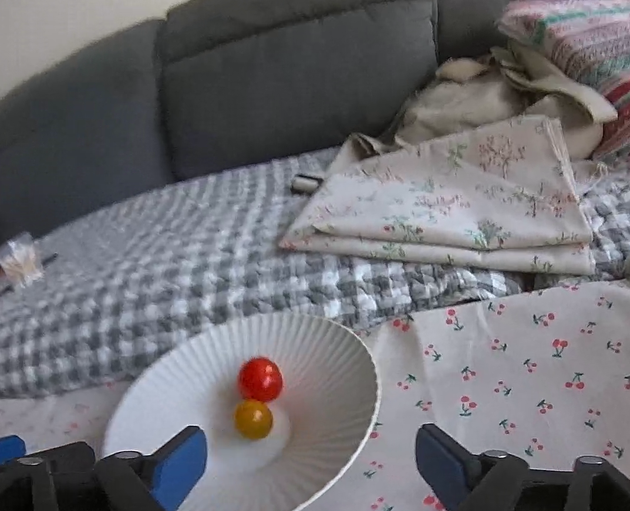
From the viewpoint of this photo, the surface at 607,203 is 38.4 centimeters away.
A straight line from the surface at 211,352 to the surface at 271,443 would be 10.8 centimeters long.
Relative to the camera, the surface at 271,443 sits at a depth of 29.9 centimeters.
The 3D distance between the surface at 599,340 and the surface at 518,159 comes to 24.8 centimeters.
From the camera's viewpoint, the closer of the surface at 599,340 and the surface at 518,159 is the surface at 599,340.
